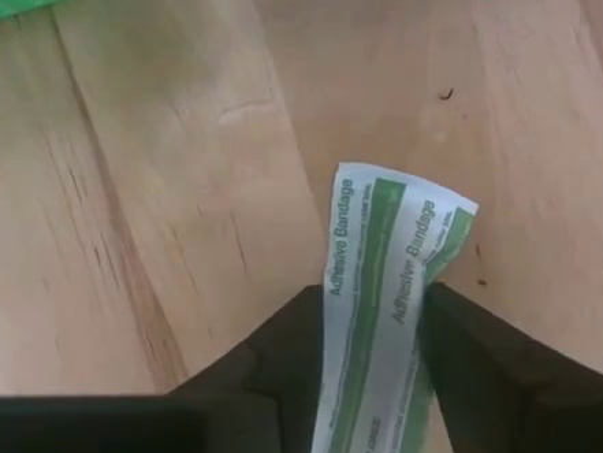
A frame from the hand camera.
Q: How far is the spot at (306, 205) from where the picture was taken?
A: Close to 10.8 cm.
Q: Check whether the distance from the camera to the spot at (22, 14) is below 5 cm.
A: No
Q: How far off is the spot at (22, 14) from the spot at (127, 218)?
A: It comes to 5.3 cm.
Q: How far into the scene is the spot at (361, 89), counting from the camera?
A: Roughly 10.2 cm from the viewpoint.
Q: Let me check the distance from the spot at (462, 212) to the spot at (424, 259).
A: approx 1.4 cm
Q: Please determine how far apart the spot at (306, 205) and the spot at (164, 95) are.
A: It comes to 4.2 cm.
